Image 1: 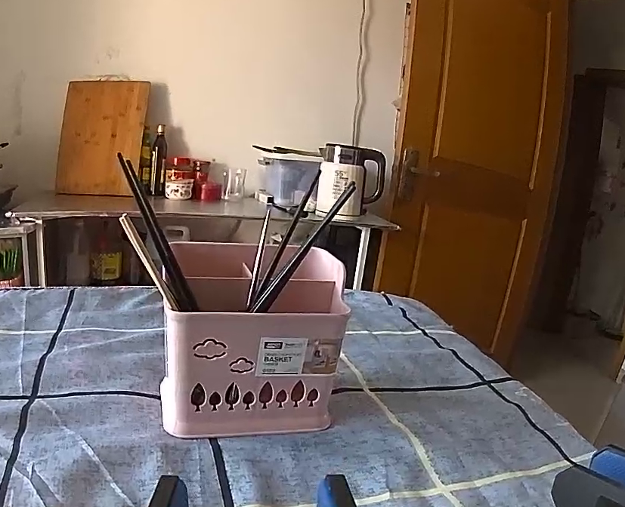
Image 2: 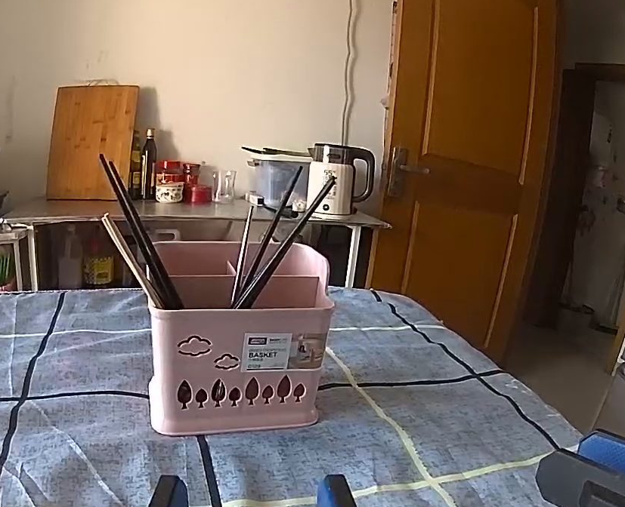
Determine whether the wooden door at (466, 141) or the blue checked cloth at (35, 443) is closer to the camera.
the blue checked cloth
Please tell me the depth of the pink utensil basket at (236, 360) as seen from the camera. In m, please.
approximately 0.36 m
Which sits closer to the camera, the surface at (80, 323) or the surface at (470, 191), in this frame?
the surface at (80, 323)
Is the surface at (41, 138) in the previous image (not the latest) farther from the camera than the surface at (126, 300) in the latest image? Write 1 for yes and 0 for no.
1
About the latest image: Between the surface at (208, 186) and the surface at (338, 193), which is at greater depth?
the surface at (208, 186)
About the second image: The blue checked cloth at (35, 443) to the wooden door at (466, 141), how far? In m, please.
approximately 1.71 m
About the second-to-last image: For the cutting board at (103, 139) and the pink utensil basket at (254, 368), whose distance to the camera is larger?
the cutting board
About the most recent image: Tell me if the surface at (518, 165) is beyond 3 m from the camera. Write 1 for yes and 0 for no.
0
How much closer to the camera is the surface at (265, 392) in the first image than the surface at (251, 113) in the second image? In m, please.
1.40 m
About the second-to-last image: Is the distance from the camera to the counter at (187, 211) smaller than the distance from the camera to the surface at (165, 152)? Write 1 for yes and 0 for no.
1
